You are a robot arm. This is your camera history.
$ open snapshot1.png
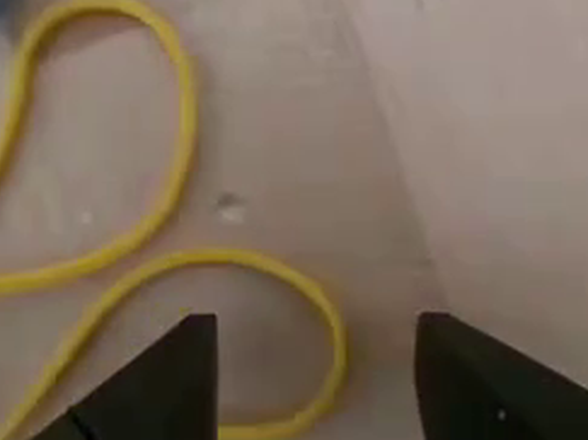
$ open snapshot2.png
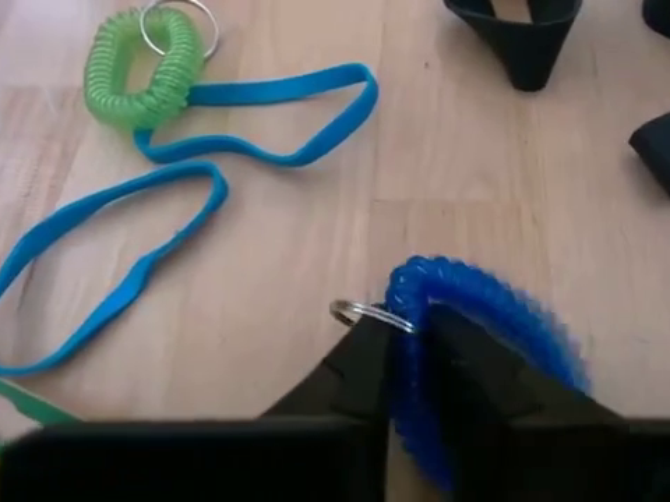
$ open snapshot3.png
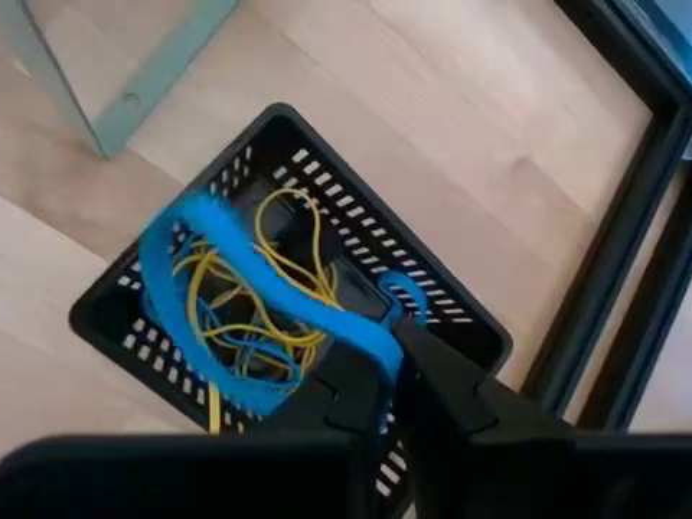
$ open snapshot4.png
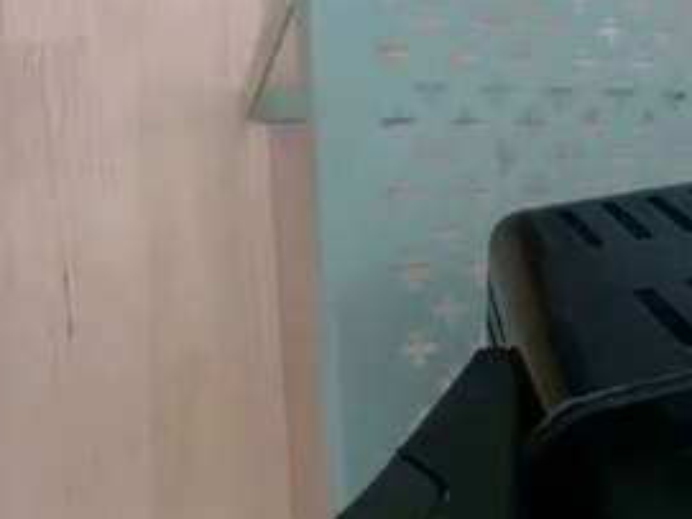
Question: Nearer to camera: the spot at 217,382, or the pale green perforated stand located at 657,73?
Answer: pale green perforated stand located at 657,73

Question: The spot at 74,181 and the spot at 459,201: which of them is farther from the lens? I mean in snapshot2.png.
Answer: spot at 74,181

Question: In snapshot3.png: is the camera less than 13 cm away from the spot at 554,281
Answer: No.

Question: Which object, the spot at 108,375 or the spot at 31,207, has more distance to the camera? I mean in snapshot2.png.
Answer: spot at 31,207

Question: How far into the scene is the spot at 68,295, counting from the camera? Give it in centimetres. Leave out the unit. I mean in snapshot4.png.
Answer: 30.7

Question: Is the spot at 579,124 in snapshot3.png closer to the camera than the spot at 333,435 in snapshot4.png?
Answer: No.

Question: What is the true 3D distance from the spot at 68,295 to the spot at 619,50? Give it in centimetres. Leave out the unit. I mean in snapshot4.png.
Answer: 20.8

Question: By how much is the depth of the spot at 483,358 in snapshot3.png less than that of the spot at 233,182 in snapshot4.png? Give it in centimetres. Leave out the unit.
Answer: 9.8

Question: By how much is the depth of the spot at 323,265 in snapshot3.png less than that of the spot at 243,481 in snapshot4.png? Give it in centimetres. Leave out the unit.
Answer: 8.7

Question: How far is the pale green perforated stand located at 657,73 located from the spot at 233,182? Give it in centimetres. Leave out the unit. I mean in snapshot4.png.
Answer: 17.5

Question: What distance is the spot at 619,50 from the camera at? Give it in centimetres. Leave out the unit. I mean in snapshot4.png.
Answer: 19.6

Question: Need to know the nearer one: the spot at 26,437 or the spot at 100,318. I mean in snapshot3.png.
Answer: spot at 100,318

